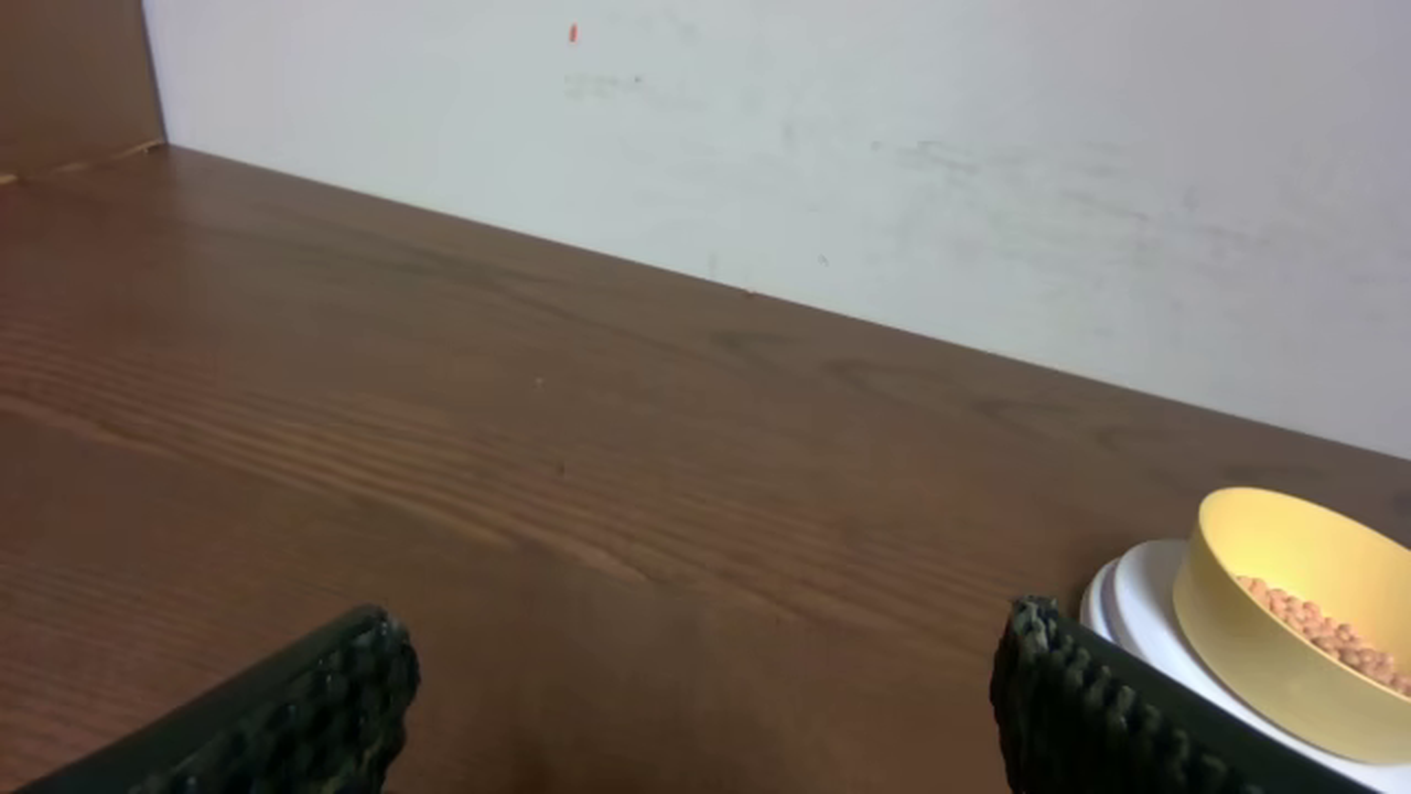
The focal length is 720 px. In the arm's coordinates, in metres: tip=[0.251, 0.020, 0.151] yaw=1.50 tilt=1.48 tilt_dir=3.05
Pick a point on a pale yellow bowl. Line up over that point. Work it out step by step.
Pale yellow bowl: at (1275, 539)
Where the gripper would land: below the image
Error right in the image ≈ 0.293 m
Error up in the image ≈ 0.186 m
Image right, in the arm's axes = (cos(yaw), sin(yaw)) = (cos(1.50), sin(1.50)) = (0.071, 0.997)
Image up, in the arm's axes = (-sin(yaw), cos(yaw)) = (-0.997, 0.071)
Move = error right × image right + error up × image up = 0.293 × (0.071, 0.997) + 0.186 × (-0.997, 0.071) = (-0.165, 0.305) m
New position = tip + move = (0.251, 0.020) + (-0.165, 0.305) = (0.086, 0.325) m
Distance to move = √((-0.165)² + 0.305²) = 0.347 m
Lined up to begin with (within 0.02 m)? 0.347 ≥ 0.02, so no
